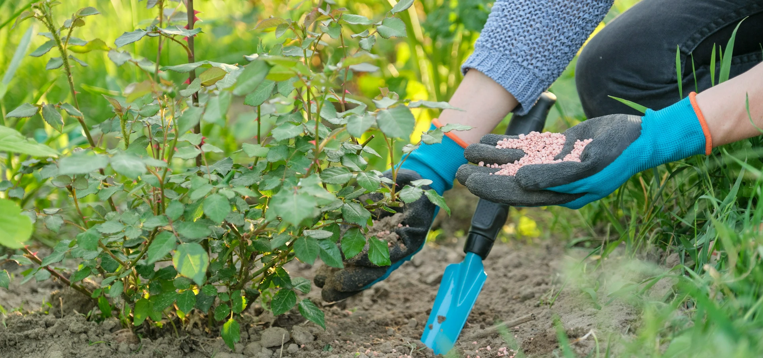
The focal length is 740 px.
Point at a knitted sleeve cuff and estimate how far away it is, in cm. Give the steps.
Pixel: (506, 75)
Opposite edges: (474, 52), (537, 98)
Span in pixels = sqrt((537 - 474)^2 + (98 - 52)^2) = 78 px
Actual span: about 7.4 cm
Depth = focal length * actual span / span in pixels = 740 * 7.4 / 78 = 70.2 cm
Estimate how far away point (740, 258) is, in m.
0.514
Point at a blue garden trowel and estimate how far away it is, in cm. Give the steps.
Pixel: (476, 250)
Opposite edges: (435, 353), (545, 92)
Span in pixels = sqrt((545 - 435)^2 + (353 - 92)^2) = 283 px
Actual span: about 27.6 cm
Depth = focal length * actual span / span in pixels = 740 * 27.6 / 283 = 72.2 cm
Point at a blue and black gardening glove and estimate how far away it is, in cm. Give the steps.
Pixel: (596, 159)
Opposite edges: (470, 188), (705, 127)
Span in pixels = sqrt((705 - 470)^2 + (188 - 127)^2) = 243 px
Actual span: about 20.0 cm
Depth = focal length * actual span / span in pixels = 740 * 20.0 / 243 = 60.9 cm
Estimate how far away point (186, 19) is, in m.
0.601
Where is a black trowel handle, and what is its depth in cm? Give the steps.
Pixel: (500, 211)
Opposite edges: (475, 253), (545, 92)
Span in pixels = sqrt((545 - 475)^2 + (253 - 92)^2) = 176 px
Actual span: about 17.3 cm
Depth = focal length * actual span / span in pixels = 740 * 17.3 / 176 = 72.7 cm
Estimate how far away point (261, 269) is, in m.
0.603
